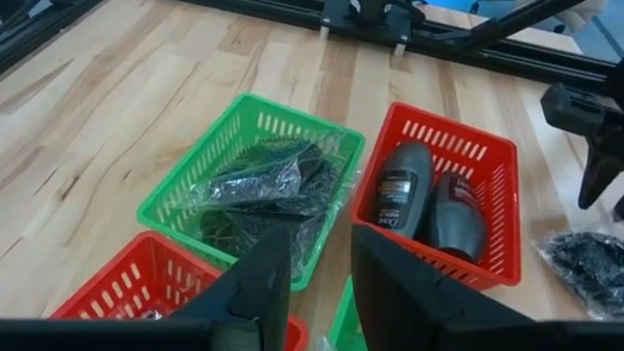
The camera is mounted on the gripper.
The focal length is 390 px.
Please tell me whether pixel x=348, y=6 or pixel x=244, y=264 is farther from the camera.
pixel x=348, y=6
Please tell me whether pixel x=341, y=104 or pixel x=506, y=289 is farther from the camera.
pixel x=341, y=104
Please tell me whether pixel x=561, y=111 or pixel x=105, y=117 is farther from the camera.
pixel x=105, y=117
